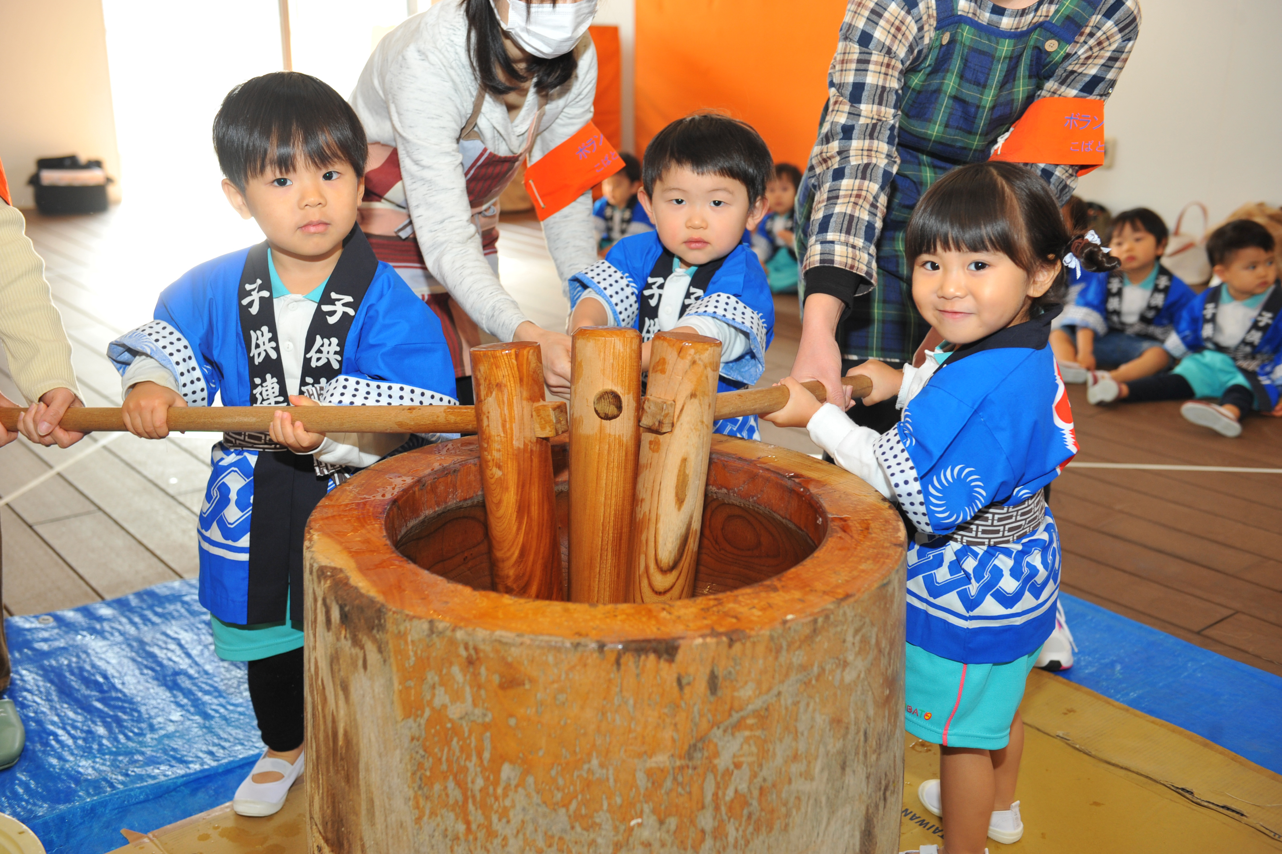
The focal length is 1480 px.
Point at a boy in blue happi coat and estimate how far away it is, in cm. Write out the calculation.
Pixel: (282, 359)
Edge pixels: (251, 811), (303, 77)
Size in pixels = sqrt((303 - 251)^2 + (811 - 77)^2) = 736 px
Physical size ≈ 88.5 cm
Depth = focal length * physical size / size in pixels = 1480 * 88.5 / 736 = 178.0 cm
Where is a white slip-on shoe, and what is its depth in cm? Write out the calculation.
Pixel: (996, 821)
Edge pixels: (917, 791), (1023, 831)
Size in pixels = sqrt((1023 - 917)^2 + (831 - 791)^2) = 113 px
Physical size ≈ 14.4 cm
Depth = focal length * physical size / size in pixels = 1480 * 14.4 / 113 = 188.6 cm
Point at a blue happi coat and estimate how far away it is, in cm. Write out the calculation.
Pixel: (223, 368)
Edge pixels: (200, 603), (362, 237)
Size in pixels = sqrt((362 - 200)^2 + (603 - 237)^2) = 400 px
Physical size ≈ 48.3 cm
Depth = focal length * physical size / size in pixels = 1480 * 48.3 / 400 = 178.7 cm
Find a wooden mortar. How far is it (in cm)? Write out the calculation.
Pixel: (608, 677)
Edge pixels: (311, 677), (900, 672)
Size in pixels = sqrt((900 - 311)^2 + (677 - 672)^2) = 589 px
Physical size ≈ 50.0 cm
Depth = focal length * physical size / size in pixels = 1480 * 50.0 / 589 = 125.6 cm
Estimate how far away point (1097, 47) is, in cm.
192.5
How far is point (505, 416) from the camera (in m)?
1.451
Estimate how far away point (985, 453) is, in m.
1.583
